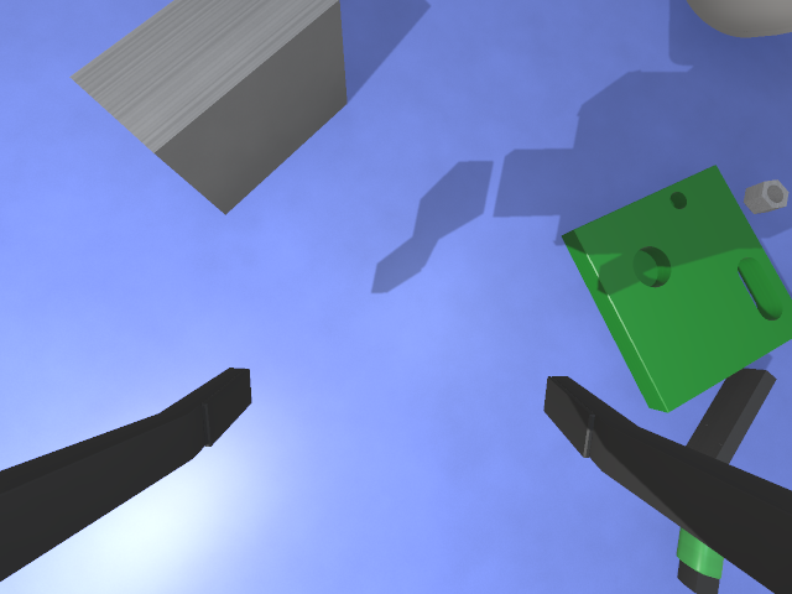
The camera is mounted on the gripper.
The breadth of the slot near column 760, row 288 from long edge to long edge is 18 mm.
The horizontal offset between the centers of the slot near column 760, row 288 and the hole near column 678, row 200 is 75 mm.
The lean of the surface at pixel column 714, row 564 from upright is 89°.
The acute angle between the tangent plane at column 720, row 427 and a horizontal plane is 90°.
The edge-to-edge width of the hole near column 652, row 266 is 26 mm.
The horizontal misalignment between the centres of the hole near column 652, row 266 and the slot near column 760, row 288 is 75 mm.
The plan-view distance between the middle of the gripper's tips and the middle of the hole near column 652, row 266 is 174 mm.
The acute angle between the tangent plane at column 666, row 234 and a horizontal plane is 0°.
